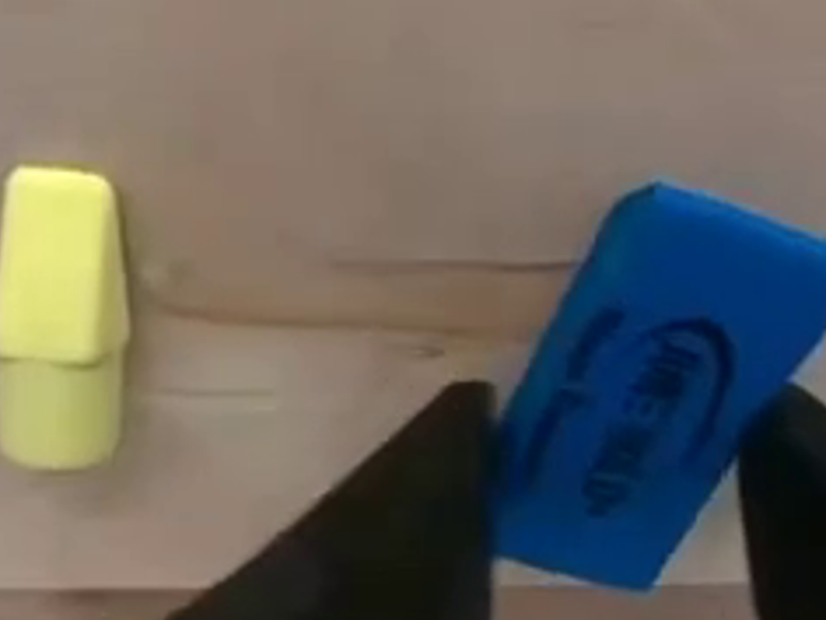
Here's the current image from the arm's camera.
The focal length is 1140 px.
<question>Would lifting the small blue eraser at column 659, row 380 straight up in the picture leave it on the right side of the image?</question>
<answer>Yes</answer>
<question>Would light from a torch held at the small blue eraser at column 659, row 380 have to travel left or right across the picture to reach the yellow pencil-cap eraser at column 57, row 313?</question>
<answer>Left</answer>
